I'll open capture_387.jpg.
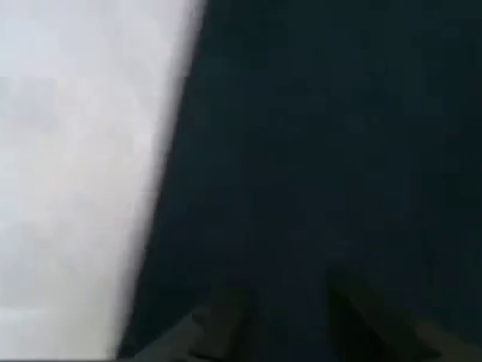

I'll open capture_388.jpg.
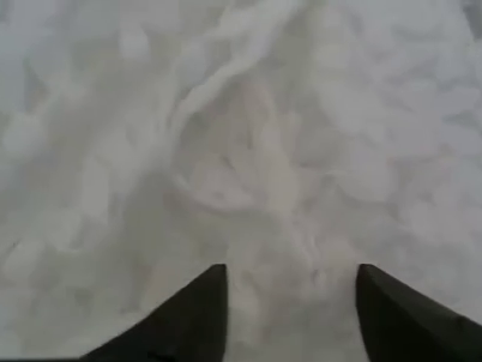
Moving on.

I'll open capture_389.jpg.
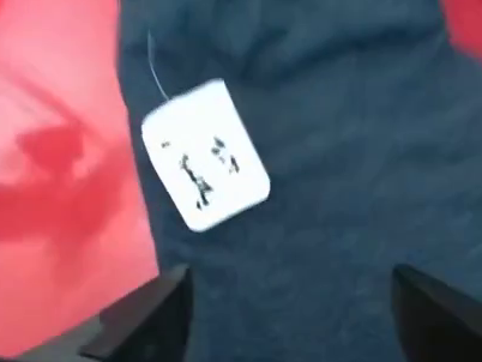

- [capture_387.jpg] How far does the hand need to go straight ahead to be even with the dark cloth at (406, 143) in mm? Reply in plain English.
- The remaining forward travel before the fingers are even with the dark cloth at (406, 143) is 128 mm.
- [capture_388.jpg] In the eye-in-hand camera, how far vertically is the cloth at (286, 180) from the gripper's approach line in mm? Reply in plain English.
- The TCP, moving up or down in the tool frame to center on the cloth at (286, 180), needs to go 20 mm up.
